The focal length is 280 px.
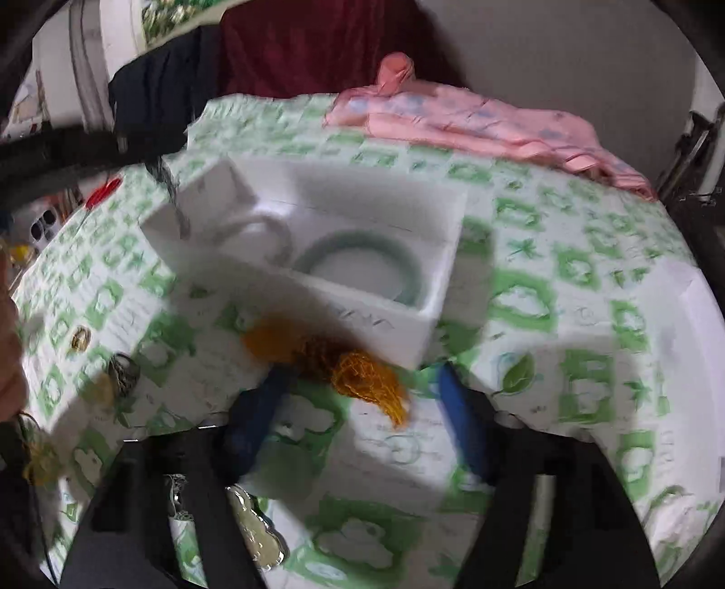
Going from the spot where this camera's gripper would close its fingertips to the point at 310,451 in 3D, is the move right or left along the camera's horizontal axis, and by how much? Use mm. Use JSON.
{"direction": "left", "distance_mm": 22}

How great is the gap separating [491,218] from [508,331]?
10.1 centimetres

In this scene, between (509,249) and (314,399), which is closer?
(314,399)

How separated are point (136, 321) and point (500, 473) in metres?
0.210

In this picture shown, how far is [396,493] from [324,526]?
0.105ft

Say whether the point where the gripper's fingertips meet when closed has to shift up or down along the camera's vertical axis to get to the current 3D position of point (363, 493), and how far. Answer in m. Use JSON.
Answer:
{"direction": "down", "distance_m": 0.041}

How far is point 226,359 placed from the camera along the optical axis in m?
0.129

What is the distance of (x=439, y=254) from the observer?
167 millimetres

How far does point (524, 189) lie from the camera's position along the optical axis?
220 mm

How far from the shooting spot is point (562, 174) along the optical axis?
250 millimetres

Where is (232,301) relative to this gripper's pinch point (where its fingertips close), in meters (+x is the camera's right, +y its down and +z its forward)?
(-0.076, -0.034, 0.022)

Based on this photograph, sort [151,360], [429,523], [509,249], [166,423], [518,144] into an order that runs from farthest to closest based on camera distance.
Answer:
1. [518,144]
2. [509,249]
3. [151,360]
4. [166,423]
5. [429,523]

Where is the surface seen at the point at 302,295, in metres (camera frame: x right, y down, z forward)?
(-0.023, 0.000, 0.107)

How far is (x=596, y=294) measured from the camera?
142 millimetres

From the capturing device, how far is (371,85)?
1.298ft

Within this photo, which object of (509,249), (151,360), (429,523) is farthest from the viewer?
(509,249)

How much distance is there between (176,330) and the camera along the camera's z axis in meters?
0.139

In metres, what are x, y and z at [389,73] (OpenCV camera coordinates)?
(0.052, -0.395, 0.373)

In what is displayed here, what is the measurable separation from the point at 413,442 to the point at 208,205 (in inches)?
8.15

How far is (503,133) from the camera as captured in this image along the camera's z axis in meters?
0.272

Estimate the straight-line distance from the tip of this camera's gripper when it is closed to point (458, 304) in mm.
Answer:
63

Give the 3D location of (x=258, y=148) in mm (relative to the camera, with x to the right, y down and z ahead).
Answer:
(-125, -181, 290)

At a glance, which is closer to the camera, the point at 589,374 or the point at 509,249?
the point at 589,374

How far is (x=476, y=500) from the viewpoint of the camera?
8.3 centimetres

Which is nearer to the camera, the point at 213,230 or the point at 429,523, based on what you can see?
the point at 429,523

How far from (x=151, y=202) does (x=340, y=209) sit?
23.9 cm

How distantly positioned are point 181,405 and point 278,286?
0.269ft
